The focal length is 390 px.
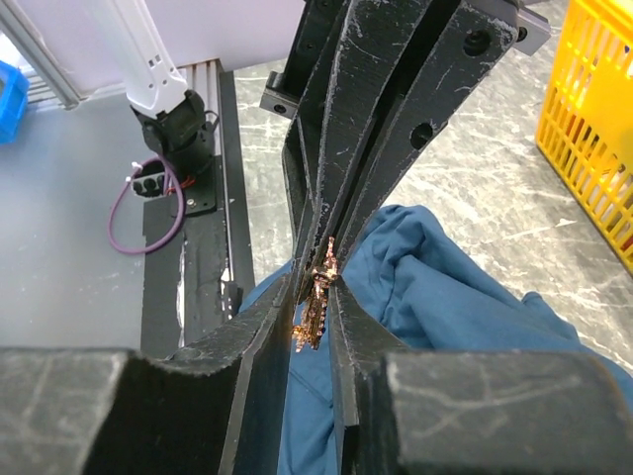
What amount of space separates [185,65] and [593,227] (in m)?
0.79

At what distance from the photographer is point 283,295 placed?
4.85 inches

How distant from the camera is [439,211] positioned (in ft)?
1.77

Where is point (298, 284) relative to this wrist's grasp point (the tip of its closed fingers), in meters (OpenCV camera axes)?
(-0.005, 0.001, 0.003)

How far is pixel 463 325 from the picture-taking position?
1.193ft

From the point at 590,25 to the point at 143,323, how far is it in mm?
616

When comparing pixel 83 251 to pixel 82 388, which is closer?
pixel 82 388

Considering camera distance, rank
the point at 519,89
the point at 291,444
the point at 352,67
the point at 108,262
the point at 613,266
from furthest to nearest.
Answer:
the point at 519,89 > the point at 108,262 > the point at 613,266 > the point at 291,444 > the point at 352,67

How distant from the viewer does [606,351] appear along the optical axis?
41.8 centimetres

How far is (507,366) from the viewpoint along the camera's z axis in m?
0.03

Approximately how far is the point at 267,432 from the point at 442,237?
1.190 ft

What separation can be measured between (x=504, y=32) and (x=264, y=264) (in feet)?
1.47

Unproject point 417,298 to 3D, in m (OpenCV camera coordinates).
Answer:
(0.097, 0.065, 0.403)

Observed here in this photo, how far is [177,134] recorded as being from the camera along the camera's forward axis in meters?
0.53

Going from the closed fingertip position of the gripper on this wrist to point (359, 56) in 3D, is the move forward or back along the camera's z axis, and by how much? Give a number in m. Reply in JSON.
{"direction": "back", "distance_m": 0.031}

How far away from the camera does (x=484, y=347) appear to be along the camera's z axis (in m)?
0.34

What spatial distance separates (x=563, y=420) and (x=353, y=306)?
0.08 metres

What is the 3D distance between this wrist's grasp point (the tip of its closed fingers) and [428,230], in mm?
308

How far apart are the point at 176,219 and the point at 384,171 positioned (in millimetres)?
491

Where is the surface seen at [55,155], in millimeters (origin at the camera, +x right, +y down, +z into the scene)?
(-484, -144, 694)

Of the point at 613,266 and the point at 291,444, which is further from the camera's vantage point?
the point at 613,266

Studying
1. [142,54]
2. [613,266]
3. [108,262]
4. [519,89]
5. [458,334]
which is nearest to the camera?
[458,334]

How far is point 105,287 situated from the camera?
53.2 cm

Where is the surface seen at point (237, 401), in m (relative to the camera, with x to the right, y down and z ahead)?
(-0.015, 0.028, 0.067)

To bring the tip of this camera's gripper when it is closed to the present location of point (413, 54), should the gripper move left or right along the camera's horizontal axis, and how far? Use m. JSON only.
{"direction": "right", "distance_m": 0.034}

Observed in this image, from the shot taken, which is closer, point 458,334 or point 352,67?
point 352,67

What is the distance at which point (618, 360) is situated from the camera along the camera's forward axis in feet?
1.35
